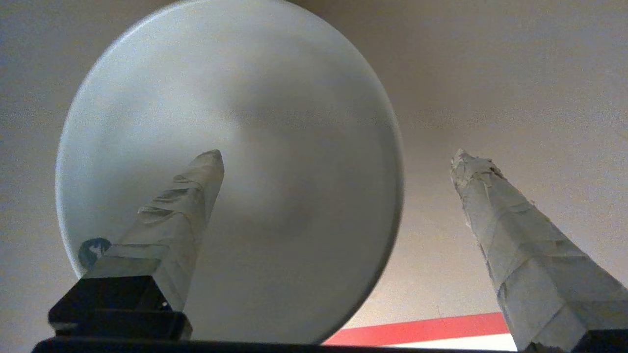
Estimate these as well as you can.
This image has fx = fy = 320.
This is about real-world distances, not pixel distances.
Q1. Work out how far point (580, 81) is from point (168, 132).
A1. around 17.2 cm

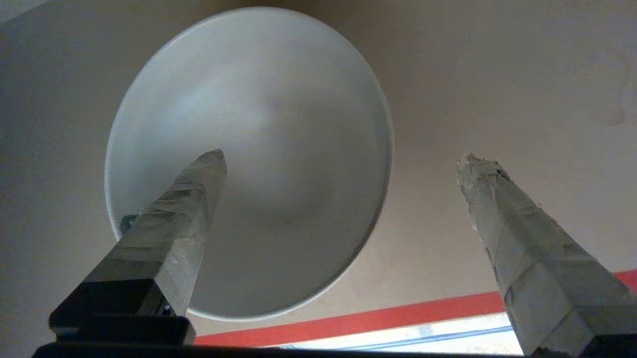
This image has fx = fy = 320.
Q2. Work out how far the red-edged shelf seen at (358, 320) is from the dish seen at (278, 125).
A2. around 10.5 cm

